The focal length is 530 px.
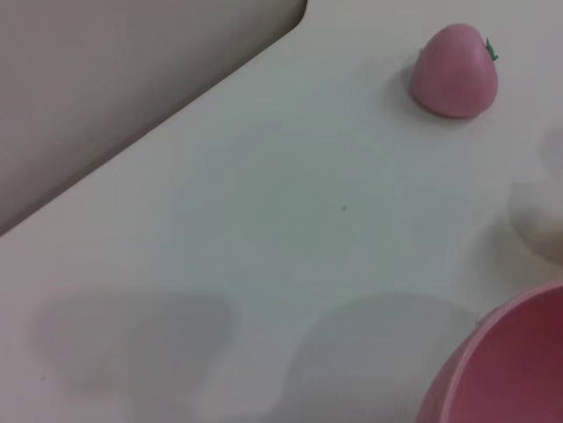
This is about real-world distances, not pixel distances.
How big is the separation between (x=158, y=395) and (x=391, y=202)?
0.616 feet

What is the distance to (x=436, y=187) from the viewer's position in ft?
1.202

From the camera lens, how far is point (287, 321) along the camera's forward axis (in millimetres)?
309

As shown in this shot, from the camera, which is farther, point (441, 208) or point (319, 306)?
point (441, 208)

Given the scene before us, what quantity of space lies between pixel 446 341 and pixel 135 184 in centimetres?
21.4

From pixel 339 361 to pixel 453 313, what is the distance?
7.6 centimetres

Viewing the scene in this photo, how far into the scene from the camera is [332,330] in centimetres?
30.8

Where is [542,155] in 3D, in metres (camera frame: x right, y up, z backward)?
(0.191, 0.042, -0.387)

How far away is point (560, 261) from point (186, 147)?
0.254m

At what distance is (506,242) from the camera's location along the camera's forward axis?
0.347m

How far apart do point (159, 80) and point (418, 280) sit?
0.225 m

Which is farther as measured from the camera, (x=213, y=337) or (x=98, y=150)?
(x=98, y=150)

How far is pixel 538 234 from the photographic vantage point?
0.352 meters

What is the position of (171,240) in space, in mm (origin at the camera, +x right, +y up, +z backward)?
(-64, -16, -331)

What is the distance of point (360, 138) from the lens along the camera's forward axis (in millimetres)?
383

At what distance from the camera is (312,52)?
42.6cm

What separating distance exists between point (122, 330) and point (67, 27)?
17.1 cm

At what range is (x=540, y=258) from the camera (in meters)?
0.343

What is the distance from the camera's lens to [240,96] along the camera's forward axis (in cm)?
39.6

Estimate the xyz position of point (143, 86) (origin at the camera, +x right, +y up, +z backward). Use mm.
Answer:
(-92, 88, -376)

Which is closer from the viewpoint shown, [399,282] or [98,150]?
[399,282]
